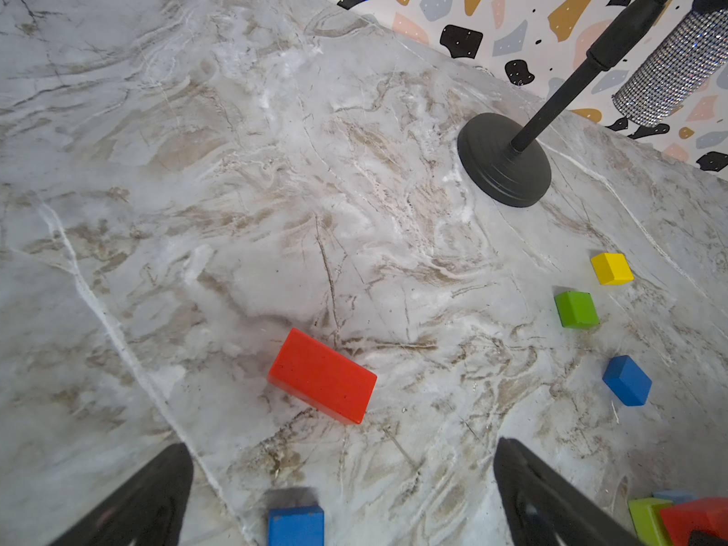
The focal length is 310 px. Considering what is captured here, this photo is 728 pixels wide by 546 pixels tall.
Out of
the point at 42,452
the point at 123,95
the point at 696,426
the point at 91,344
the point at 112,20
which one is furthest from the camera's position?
the point at 696,426

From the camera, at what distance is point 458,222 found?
310 mm

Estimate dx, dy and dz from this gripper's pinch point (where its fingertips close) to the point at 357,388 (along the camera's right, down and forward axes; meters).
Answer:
(0.002, 0.010, 0.091)

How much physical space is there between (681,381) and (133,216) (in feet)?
1.705

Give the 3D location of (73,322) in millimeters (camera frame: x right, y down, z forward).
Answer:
(-171, 27, 169)

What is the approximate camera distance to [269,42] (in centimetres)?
31.9

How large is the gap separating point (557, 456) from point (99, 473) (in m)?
0.309

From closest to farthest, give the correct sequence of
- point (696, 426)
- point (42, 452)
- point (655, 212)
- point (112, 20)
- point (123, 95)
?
point (42, 452) → point (123, 95) → point (112, 20) → point (696, 426) → point (655, 212)

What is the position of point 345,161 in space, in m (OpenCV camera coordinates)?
(-0.019, -0.096, 0.291)

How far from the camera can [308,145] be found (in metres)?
0.283

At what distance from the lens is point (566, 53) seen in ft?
1.505

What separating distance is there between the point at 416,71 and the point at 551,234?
239mm

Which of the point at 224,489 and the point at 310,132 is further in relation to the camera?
the point at 310,132

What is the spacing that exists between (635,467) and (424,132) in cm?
34.8

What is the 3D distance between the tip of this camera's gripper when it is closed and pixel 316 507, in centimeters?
11.5

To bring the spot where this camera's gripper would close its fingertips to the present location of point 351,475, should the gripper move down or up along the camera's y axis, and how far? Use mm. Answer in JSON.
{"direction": "down", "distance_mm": 65}

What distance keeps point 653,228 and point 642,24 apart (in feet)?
0.914

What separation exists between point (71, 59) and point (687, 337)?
0.643 metres

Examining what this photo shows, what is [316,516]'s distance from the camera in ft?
0.533

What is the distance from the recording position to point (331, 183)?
0.275 m

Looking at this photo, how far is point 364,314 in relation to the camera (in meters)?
0.237

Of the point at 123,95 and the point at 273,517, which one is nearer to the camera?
the point at 273,517

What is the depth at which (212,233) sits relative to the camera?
220 millimetres

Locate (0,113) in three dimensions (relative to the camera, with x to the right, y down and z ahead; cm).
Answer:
(-25.0, -10.3, 20.1)

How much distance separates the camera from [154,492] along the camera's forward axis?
71 millimetres

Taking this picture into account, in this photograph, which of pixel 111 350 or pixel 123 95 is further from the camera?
pixel 123 95

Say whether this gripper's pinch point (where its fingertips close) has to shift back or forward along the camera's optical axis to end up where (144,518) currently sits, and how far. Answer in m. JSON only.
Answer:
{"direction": "back", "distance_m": 0.024}
